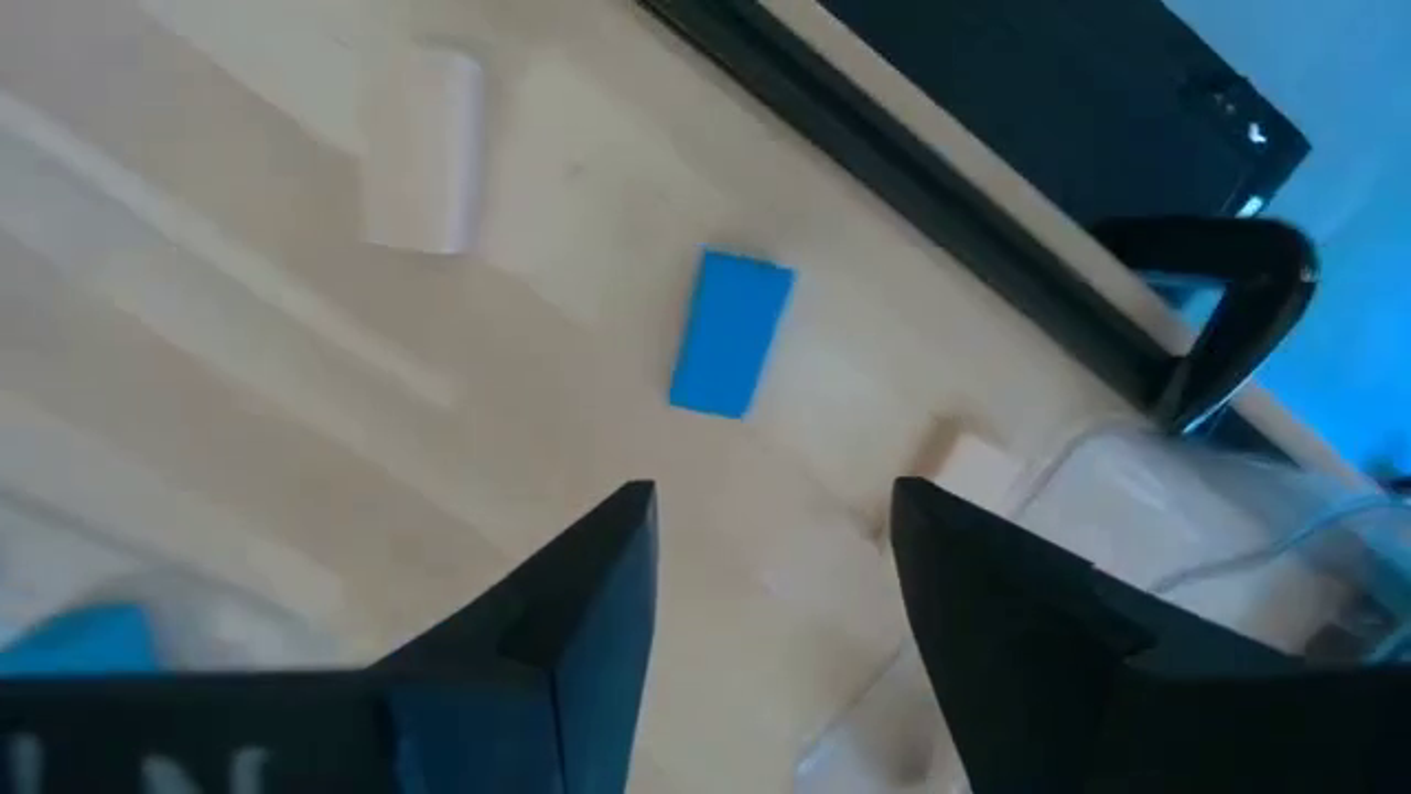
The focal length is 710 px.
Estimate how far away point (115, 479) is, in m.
0.269
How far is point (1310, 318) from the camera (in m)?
0.301
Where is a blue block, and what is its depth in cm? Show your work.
Position in the image: (728, 331)
Edge pixels: (710, 413), (749, 257)
Size in pixels = √((749 - 710)² + (413 - 257)²) = 161 px
Physical size ≈ 6.3 cm
Distance from the camera = focal length × physical size / size in pixels = 710 × 6.3 / 161 = 27.8 cm
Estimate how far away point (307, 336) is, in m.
0.262
